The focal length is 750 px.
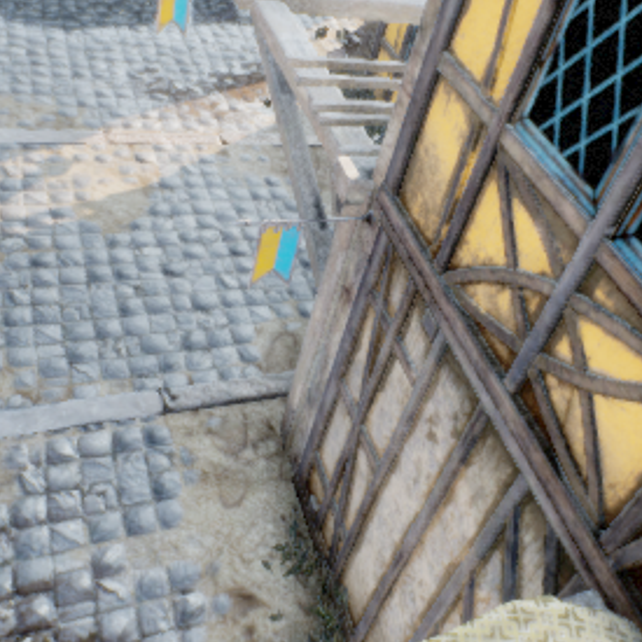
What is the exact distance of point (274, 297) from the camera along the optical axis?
7.98m

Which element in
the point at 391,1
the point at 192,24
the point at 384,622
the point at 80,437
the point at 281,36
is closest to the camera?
the point at 384,622

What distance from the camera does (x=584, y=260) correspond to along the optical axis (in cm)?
282

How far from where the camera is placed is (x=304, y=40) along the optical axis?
602 cm

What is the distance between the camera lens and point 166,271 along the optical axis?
792 cm

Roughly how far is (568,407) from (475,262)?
2.87 ft

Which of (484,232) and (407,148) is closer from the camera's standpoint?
(484,232)

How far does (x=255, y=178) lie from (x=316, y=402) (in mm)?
4344

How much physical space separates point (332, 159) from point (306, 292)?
310 cm

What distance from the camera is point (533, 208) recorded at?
311cm

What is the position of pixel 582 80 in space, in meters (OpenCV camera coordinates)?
(1.02, -0.94, 2.76)

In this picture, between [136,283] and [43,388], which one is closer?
[43,388]

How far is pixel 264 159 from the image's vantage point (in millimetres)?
9715

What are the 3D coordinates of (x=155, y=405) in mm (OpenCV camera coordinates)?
(-1412, 692, 6748)

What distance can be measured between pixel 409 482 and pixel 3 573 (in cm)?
299

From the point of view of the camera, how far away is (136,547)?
5.87 m

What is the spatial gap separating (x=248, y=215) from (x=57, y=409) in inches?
131

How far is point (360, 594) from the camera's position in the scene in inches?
214

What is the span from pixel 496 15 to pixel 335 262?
2379mm

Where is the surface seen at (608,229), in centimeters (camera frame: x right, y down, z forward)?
(108, -35, 269)

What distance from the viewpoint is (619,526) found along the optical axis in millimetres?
2820

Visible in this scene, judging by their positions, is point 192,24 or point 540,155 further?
point 192,24

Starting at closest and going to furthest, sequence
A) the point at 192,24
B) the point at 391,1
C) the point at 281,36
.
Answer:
the point at 281,36, the point at 391,1, the point at 192,24
